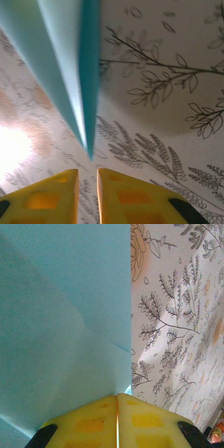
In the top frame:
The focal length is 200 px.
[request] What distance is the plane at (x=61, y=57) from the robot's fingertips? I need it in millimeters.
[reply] That's about 61 millimeters.
